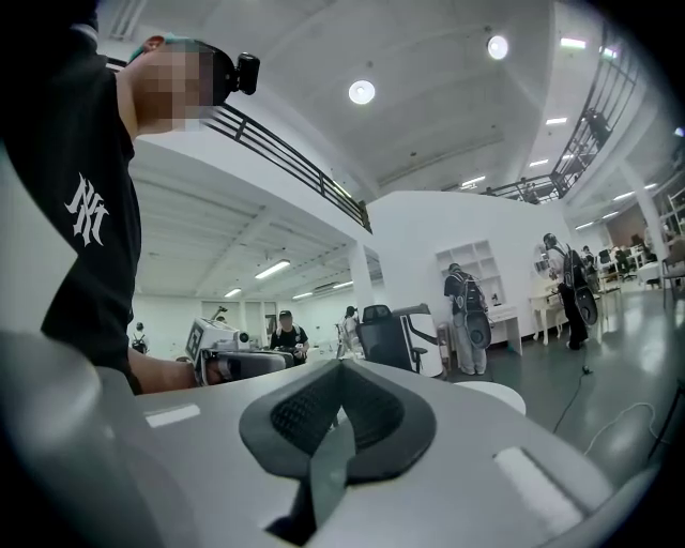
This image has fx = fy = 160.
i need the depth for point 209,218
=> about 6 feet
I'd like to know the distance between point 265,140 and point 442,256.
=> about 11 feet
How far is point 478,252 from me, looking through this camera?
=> about 7 feet
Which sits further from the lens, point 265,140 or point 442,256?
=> point 442,256
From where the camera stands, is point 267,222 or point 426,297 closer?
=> point 267,222
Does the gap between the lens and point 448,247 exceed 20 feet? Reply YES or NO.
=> NO
